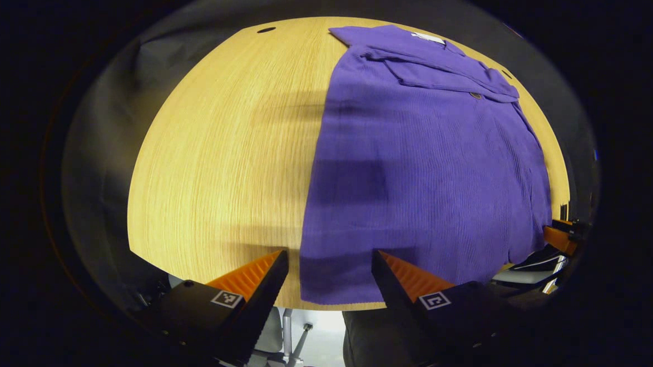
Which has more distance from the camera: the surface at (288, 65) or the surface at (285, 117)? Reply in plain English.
Of the surface at (285, 117) and the surface at (288, 65), the more distant from the viewpoint is the surface at (288, 65).
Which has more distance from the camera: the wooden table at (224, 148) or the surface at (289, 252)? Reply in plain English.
Of the surface at (289, 252) and the wooden table at (224, 148), the more distant from the viewpoint is the wooden table at (224, 148).
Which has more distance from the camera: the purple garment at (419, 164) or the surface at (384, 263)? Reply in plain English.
Of the surface at (384, 263) and the purple garment at (419, 164), the more distant from the viewpoint is the purple garment at (419, 164).
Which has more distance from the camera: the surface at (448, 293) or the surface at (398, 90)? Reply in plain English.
Of the surface at (398, 90) and the surface at (448, 293), the more distant from the viewpoint is the surface at (398, 90).
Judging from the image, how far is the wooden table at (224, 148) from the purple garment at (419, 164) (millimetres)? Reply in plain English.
Between the wooden table at (224, 148) and the purple garment at (419, 164), the distance is 215mm.
